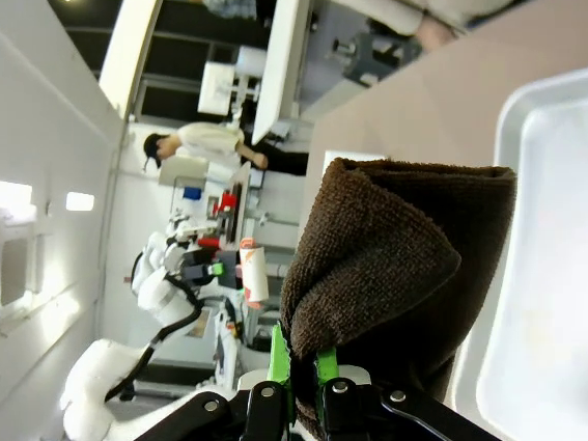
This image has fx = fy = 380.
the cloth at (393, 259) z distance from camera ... 11.3 centimeters
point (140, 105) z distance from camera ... 520.8 centimeters
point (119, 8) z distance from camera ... 441.7 centimeters
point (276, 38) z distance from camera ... 209.1 centimeters
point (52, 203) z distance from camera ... 304.1 centimeters
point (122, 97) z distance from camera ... 475.9 centimeters
